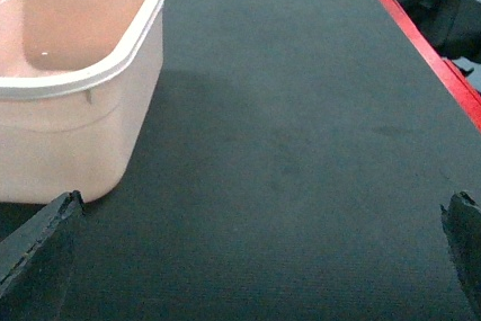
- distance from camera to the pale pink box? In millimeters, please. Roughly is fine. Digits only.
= 333
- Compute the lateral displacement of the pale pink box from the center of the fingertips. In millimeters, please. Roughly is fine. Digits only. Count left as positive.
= 151
